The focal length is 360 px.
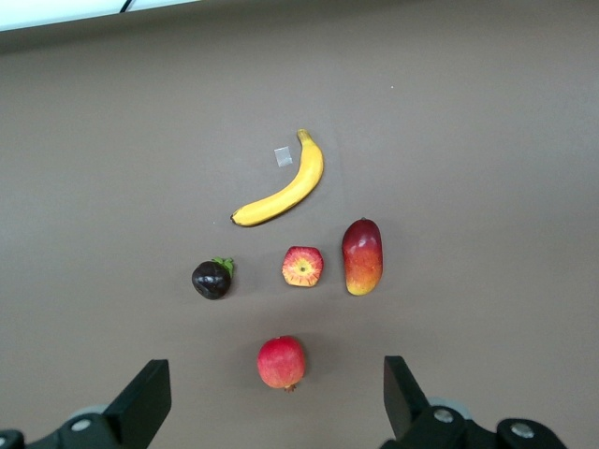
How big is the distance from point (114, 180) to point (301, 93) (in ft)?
1.143

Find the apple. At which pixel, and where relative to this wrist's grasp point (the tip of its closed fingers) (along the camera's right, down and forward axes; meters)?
(302, 267), offset (0.011, -0.002, 0.392)

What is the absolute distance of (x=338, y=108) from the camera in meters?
0.603

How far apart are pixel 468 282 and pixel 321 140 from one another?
0.346 meters

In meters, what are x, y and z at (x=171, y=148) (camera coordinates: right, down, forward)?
(-0.220, -0.135, 0.608)

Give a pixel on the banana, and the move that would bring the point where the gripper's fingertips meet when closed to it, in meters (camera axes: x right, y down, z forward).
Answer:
[286, 188], offset (-0.014, -0.126, 0.414)

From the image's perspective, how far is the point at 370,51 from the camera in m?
0.599

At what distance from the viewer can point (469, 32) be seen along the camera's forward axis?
0.597 metres

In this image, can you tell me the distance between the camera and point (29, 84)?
606 millimetres

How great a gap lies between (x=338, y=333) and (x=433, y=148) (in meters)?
0.352

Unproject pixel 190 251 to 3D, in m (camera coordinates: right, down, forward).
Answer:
(-0.190, 0.038, 0.615)

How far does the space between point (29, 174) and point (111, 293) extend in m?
0.246

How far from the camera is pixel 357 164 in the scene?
1.991 feet

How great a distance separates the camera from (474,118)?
1.976 feet

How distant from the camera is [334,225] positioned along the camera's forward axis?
2.007 ft

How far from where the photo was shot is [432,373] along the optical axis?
618 millimetres
